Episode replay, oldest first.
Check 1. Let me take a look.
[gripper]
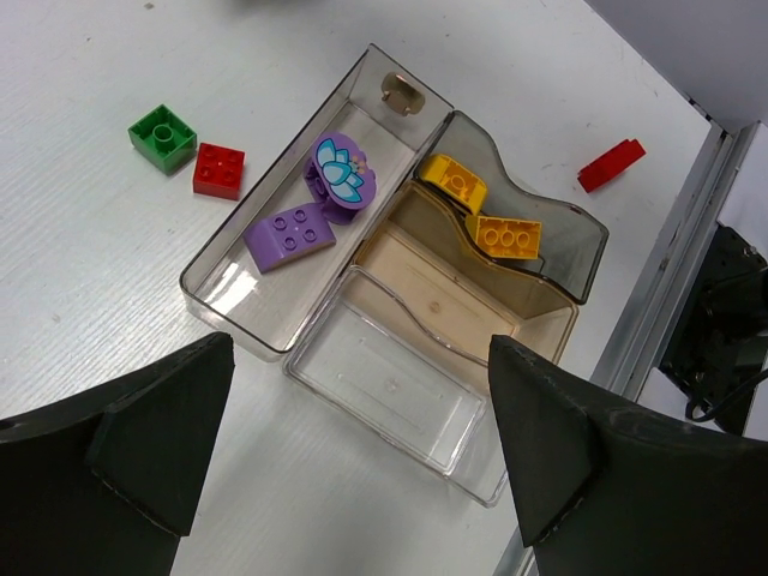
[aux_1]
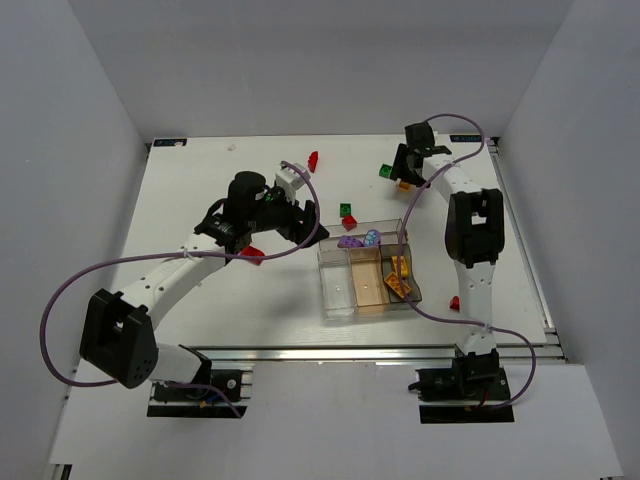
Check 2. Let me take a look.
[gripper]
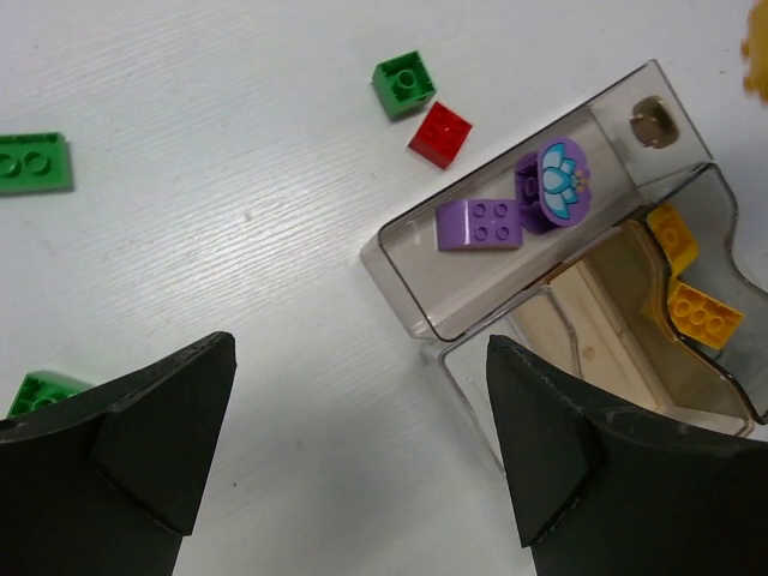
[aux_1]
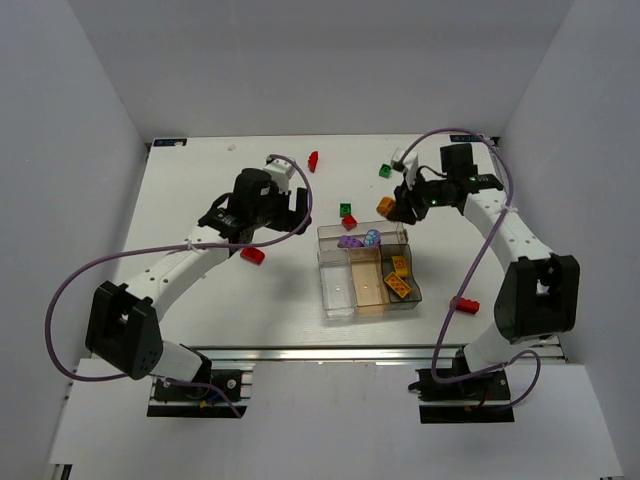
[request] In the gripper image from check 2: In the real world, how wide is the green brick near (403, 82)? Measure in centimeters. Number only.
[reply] 3.7
